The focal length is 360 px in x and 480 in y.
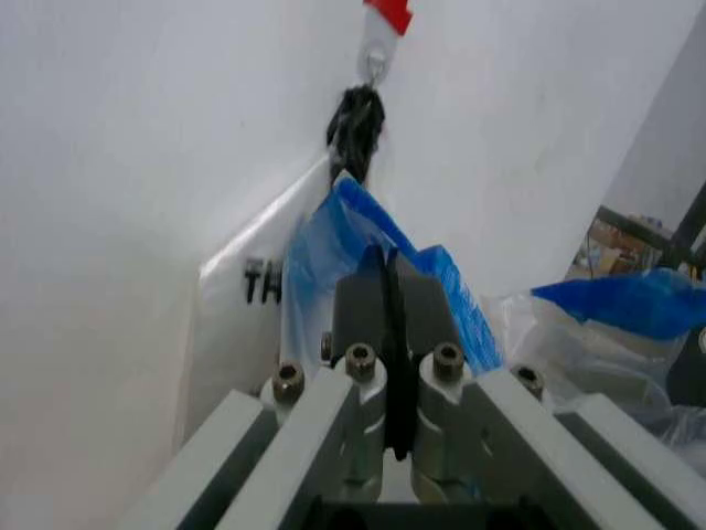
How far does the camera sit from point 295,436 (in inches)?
2.65

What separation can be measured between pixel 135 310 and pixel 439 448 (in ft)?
1.364

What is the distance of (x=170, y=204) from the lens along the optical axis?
0.377m

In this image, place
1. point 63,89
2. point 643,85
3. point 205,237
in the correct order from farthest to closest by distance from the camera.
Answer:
point 643,85
point 205,237
point 63,89

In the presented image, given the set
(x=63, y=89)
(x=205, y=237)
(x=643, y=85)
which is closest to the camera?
(x=63, y=89)

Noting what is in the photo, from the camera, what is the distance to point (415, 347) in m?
0.091

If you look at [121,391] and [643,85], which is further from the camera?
[643,85]

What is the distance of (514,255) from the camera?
0.615 m

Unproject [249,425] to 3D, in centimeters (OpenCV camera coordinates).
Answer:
(-2.0, 2.4, 7.2)

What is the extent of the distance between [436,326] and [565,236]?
663 millimetres

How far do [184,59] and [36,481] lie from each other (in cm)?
43.1

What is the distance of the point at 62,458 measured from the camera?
17.46 inches

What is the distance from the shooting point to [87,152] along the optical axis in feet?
1.095

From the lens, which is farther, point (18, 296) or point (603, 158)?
point (603, 158)

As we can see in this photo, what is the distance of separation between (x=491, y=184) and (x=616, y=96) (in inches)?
9.19

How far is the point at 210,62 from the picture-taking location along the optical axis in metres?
0.343

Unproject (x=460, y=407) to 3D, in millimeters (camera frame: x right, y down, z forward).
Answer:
(25, 23, 79)

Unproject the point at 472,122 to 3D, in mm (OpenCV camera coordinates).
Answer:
(165, -145, 480)

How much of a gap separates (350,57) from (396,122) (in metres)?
0.084

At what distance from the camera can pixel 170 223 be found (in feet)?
1.261

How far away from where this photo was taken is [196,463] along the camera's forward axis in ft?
0.213

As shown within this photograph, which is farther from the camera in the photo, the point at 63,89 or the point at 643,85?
the point at 643,85

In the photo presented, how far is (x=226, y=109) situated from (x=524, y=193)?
45.3cm
